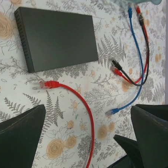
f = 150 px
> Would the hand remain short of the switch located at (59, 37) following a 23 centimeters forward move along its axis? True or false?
False
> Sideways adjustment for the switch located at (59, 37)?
Left 5.2 centimeters
